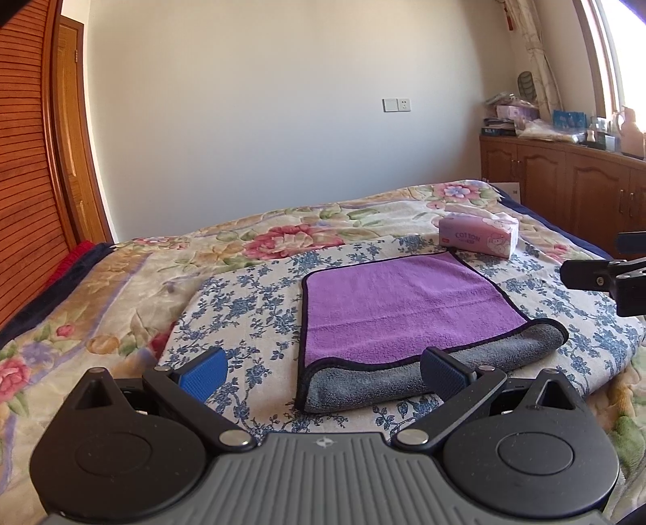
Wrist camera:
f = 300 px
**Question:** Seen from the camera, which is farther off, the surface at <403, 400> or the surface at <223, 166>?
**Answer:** The more distant is the surface at <223, 166>.

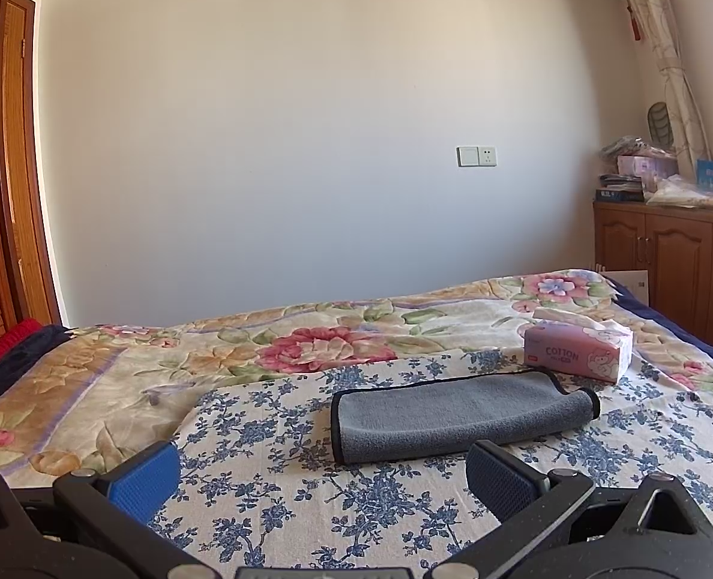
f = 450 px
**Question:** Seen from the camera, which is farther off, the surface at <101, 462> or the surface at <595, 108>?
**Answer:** The more distant is the surface at <595, 108>.

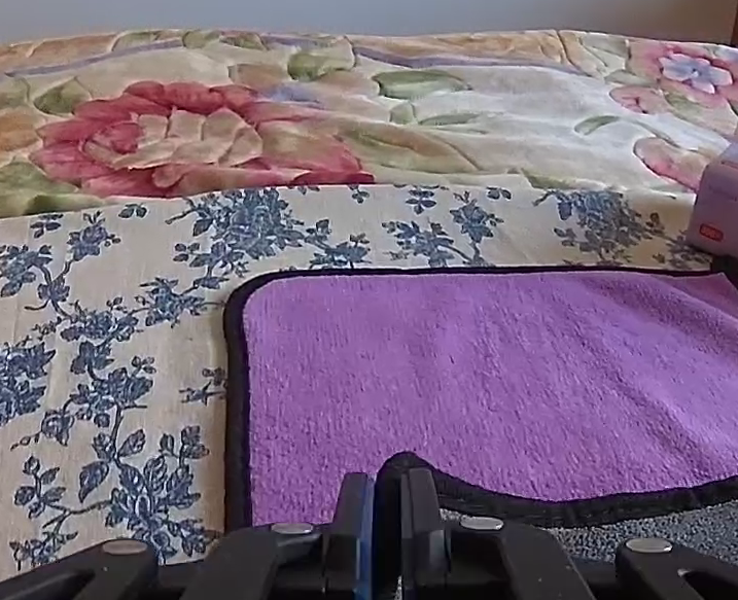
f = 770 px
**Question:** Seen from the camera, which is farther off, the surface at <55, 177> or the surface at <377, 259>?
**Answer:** The more distant is the surface at <55, 177>.

